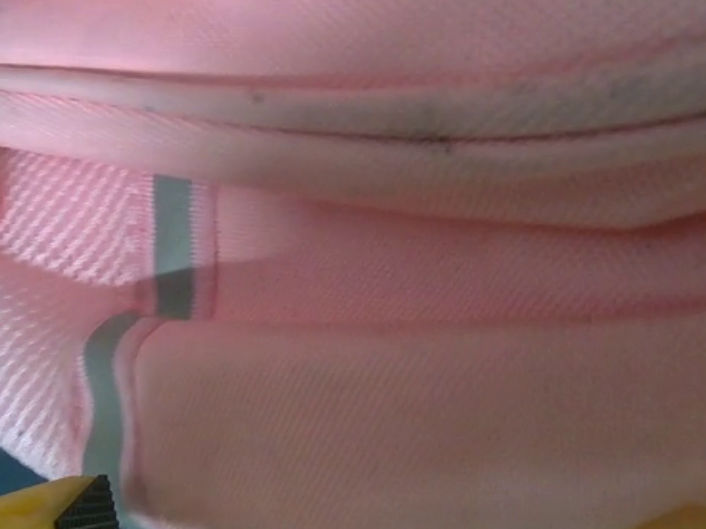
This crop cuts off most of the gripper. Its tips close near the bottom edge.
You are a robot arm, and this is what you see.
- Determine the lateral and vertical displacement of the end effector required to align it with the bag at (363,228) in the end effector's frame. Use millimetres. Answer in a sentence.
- The end effector points straight at the bag after shifting 7 mm to the right and 37 mm up.
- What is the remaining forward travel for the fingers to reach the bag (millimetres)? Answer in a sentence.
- The axial distance from the jaws to the bag is 21 mm.
